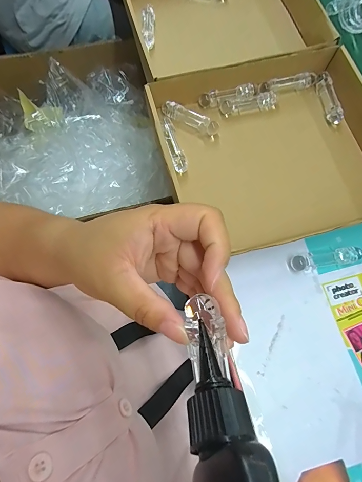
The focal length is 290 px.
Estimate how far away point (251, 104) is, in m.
0.461
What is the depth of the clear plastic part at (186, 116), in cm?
45.6
